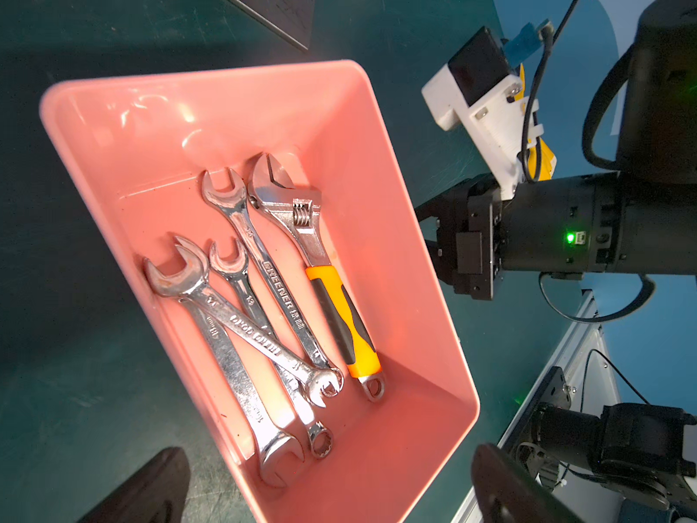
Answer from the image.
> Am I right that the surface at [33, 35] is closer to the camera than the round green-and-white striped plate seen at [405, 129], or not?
Round green-and-white striped plate not found.
> What is the direct line distance between the surface at [168, 30] and the surface at [550, 486] (cm)?
65
> How far off is the box seen at [123, 136] from whoever took this picture (cm)?
12
